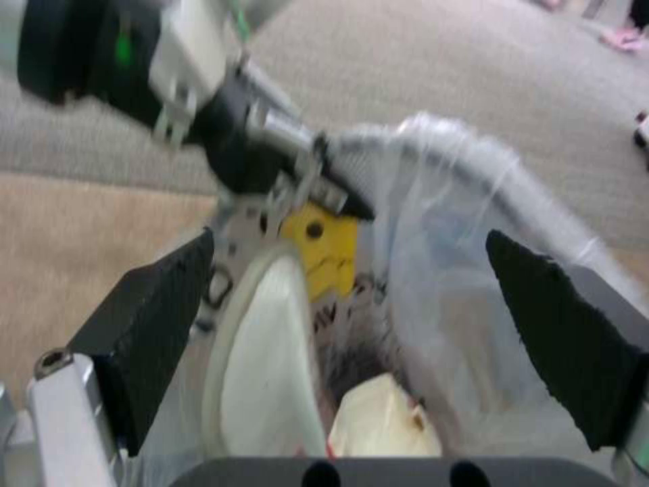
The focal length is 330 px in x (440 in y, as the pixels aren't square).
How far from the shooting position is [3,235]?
1.716 ft

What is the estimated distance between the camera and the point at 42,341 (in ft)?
1.47

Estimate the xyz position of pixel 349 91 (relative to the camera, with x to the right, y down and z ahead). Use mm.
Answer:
(80, -380, 1095)

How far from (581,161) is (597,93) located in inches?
34.16

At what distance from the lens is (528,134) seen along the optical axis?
120.2 cm

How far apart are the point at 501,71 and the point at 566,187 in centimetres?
72.3

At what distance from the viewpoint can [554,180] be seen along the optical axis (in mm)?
1037

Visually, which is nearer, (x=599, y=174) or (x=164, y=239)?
(x=164, y=239)

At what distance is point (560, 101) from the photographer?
150.0 cm

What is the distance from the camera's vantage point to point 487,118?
1.20 metres

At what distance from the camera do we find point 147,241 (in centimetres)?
57.2

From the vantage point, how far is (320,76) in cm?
111.2

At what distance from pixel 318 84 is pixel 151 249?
704 mm

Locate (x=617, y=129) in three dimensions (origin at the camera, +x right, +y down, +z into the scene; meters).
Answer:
(1.315, -0.382, 1.456)

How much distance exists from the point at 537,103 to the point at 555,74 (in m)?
0.52
